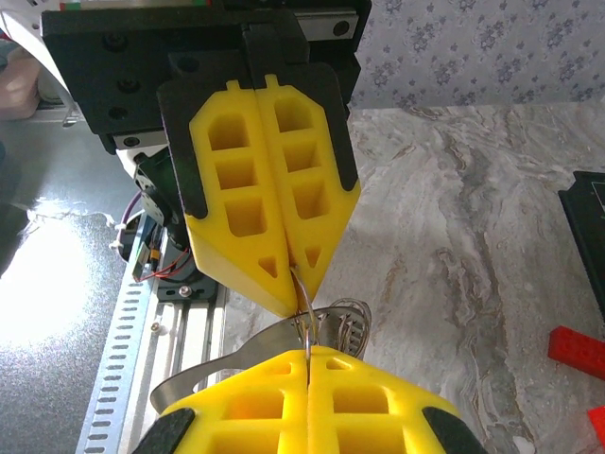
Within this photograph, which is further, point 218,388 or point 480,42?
point 480,42

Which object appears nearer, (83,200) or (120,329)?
(120,329)

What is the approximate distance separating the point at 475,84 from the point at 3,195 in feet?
2.653

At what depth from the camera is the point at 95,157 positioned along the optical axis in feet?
1.911

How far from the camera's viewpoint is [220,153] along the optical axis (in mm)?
98

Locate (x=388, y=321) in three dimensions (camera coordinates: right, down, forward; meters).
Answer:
(0.097, 0.106, 0.418)

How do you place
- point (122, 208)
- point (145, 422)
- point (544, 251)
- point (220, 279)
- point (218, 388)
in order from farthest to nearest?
point (122, 208) → point (544, 251) → point (145, 422) → point (220, 279) → point (218, 388)

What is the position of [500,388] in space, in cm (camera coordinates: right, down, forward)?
(20.1, 16.4, 37.3)

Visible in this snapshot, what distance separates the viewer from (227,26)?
0.108 metres

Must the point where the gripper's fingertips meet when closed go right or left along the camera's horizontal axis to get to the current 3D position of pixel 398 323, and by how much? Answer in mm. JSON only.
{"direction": "right", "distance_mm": 106}

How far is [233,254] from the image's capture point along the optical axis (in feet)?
0.324

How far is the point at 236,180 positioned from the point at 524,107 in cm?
71.1

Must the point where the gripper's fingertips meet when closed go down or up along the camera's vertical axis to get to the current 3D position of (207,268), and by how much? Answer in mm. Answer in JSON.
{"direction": "up", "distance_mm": 23}

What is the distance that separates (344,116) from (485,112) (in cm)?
63.6

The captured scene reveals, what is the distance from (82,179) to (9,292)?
189 mm

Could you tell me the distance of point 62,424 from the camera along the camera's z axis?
14.18 inches

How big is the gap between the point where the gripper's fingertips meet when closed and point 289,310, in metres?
0.017

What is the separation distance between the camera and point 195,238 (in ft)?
0.320

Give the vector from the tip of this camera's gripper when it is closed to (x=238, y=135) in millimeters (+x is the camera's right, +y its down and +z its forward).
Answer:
(-20, -62, 12)

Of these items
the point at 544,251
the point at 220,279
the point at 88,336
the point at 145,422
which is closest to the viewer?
the point at 220,279

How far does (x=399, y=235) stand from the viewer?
1.603ft

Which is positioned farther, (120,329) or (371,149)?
(371,149)

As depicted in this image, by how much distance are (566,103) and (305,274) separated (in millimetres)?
762

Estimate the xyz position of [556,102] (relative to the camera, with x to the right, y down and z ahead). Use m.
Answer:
(0.455, -0.225, 0.659)

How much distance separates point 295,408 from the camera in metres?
0.064

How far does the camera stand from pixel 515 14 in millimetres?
588

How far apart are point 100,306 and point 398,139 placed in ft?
1.608
